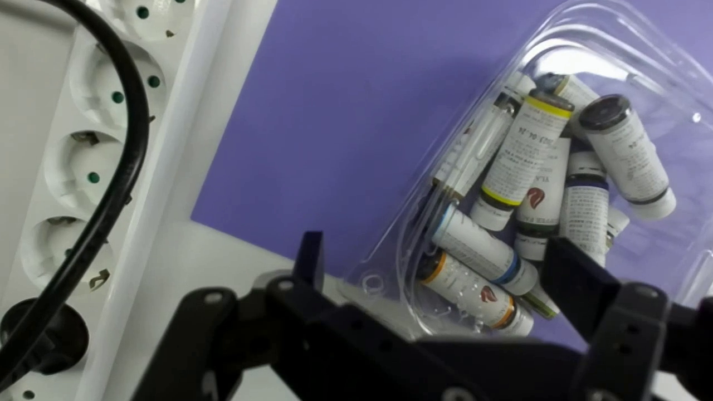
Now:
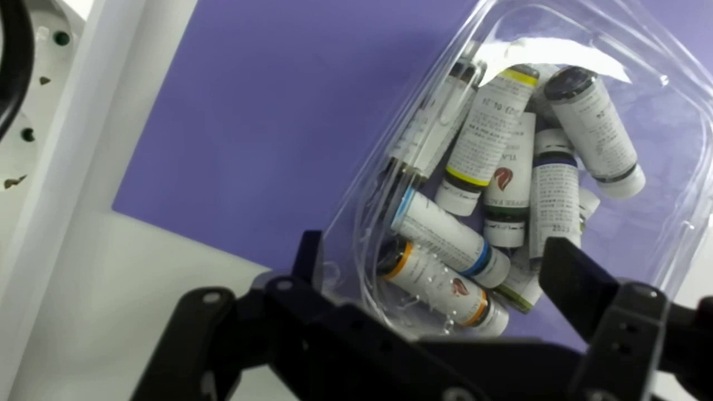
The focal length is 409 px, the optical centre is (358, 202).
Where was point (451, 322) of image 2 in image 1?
[480, 325]
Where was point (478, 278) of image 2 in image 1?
[507, 286]
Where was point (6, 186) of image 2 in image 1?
hidden
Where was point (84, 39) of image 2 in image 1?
[175, 83]
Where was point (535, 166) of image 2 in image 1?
[567, 186]
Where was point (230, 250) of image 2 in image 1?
[287, 252]
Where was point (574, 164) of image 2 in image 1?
[605, 186]
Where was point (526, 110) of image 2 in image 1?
[560, 137]
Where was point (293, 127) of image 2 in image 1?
[344, 147]
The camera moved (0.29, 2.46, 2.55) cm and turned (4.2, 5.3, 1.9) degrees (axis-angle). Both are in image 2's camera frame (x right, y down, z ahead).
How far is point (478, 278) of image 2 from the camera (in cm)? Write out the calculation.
Match in image 1: (507, 286)
Lens distortion: small
With the camera's turn undone = (507, 286) rotated by (-4.2, -5.3, -1.9) degrees = (471, 310)
Parallax in y = 310 − 278 = 32 px
Pixels from centre = 310 − 202 = 108 px
Depth = (focal length × move down − pixels from centre × move ahead) ÷ parallax = (409 × 2.46 − 108 × 2.55) ÷ 32 = (1006.14 − 275.4) ÷ 32 = 730.74 ÷ 32 = 22.8 cm
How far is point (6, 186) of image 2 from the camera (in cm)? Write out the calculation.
Match in image 1: hidden, so can't triangulate
Depth ≈ 15.9 cm
